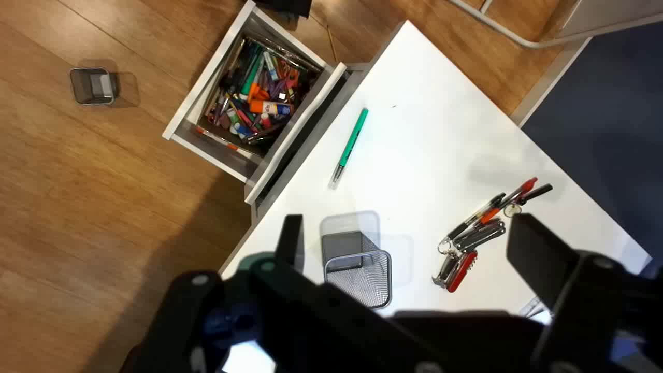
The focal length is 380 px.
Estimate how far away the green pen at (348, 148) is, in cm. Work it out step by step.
True span: about 13.5 cm
Edge pixels: (331, 188), (366, 108)
Span in pixels = sqrt((366 - 331)^2 + (188 - 108)^2) = 87 px
Depth = focal length * true span / span in pixels = 380 * 13.5 / 87 = 59.0 cm
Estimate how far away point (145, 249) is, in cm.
132.0
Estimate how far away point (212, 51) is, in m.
1.175
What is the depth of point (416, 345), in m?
0.076
